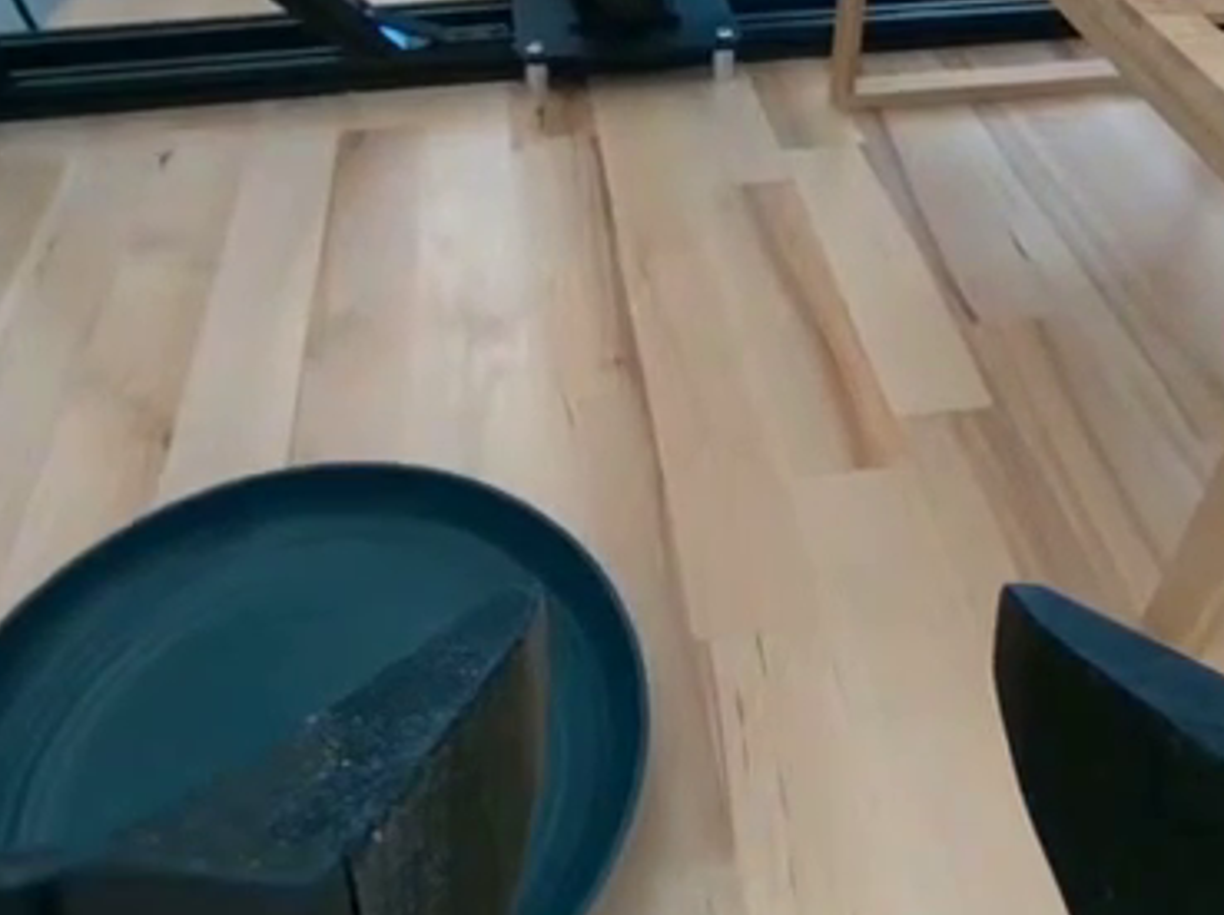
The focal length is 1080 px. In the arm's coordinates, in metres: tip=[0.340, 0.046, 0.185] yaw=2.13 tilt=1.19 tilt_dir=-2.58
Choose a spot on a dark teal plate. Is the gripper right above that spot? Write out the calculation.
Dark teal plate: pixel (243, 605)
Going straight down, the gripper lands: below the picture
Error right in the picture ≈ -0.154 m
Error up in the picture ≈ 0.151 m
Picture right, in the arm's axes = (cos(yaw), sin(yaw)) = (cos(2.13), sin(2.13)) = (-0.531, 0.848)
Picture up, in the arm's axes = (-sin(yaw), cos(yaw)) = (-0.848, -0.531)
Move = error right × picture right + error up × picture up = -0.154 × (-0.531, 0.848) + 0.151 × (-0.848, -0.531) = (-0.046, -0.211) m
Target = tip + move = (0.340, 0.046) + (-0.046, -0.211) = (0.294, -0.165) m
Length of the move = √((-0.046)² + (-0.211)²) = 0.216 m
Lined up (within 0.02 m)? 0.216 ≥ 0.02, so no
